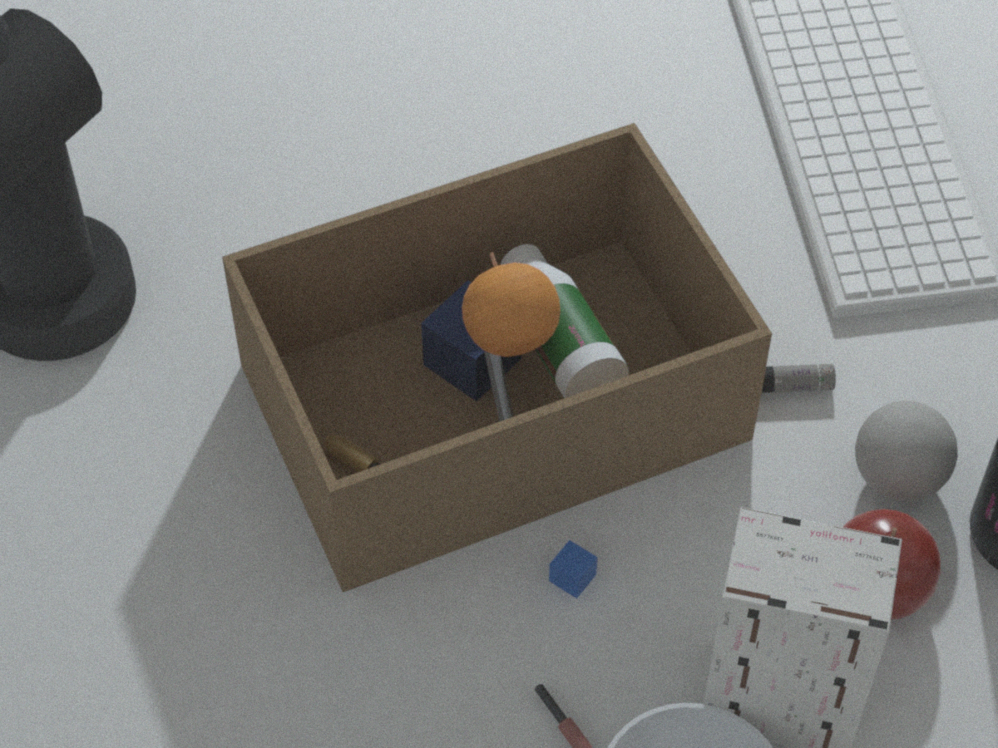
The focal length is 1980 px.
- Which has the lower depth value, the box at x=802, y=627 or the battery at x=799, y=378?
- Should be the box.
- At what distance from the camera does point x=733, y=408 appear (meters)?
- Close to 1.31 m.
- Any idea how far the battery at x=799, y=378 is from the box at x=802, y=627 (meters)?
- Close to 0.30 m.
